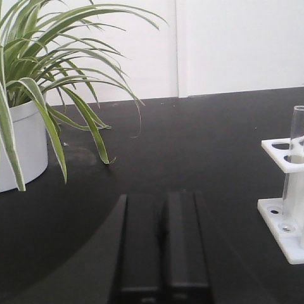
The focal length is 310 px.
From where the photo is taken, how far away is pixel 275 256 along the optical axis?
0.34 meters

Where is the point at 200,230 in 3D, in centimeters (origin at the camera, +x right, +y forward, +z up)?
(1.4, 9.1, -2.3)

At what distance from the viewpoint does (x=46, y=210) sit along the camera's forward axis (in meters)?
0.43

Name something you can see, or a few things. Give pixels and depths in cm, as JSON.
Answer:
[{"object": "potted plant", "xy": [7, 120], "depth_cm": 31.0}]

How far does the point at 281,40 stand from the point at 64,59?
2.049 ft

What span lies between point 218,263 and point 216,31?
0.83 m

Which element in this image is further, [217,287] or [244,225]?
[244,225]

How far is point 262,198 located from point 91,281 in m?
0.40

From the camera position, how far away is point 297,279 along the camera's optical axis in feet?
1.01

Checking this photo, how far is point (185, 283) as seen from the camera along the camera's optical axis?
0.237ft

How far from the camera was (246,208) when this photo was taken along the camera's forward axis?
0.41 metres

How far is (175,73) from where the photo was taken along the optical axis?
0.86 metres

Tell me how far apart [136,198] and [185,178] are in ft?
1.25

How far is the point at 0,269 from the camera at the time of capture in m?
0.34

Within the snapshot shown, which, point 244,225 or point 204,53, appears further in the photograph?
point 204,53

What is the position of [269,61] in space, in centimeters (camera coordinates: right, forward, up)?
(33.1, 86.7, 25.4)

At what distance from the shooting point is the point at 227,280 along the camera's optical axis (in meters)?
0.07

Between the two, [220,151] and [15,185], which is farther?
[220,151]
